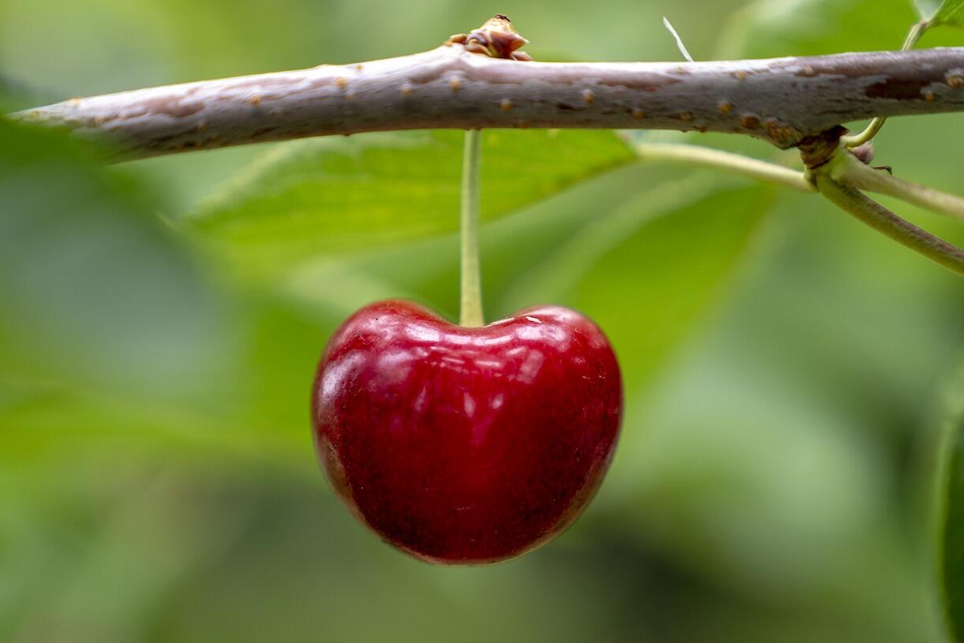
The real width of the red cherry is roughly 2.4 cm.
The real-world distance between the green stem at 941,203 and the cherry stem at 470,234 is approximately 3.8 cm.
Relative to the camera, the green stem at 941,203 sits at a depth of 15.3 cm.
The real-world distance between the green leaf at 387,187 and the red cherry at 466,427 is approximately 3.1 cm.
